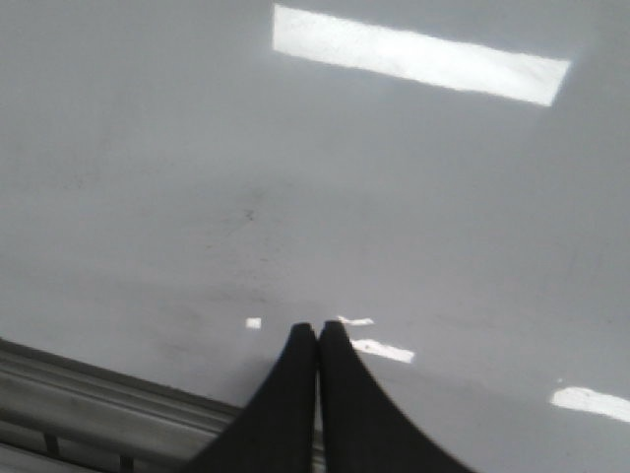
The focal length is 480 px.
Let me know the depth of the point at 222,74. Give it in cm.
16.5
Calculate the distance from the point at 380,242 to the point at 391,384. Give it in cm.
4.6
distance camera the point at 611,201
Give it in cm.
16.5
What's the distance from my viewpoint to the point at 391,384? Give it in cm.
15.7
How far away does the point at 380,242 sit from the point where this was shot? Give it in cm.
16.1
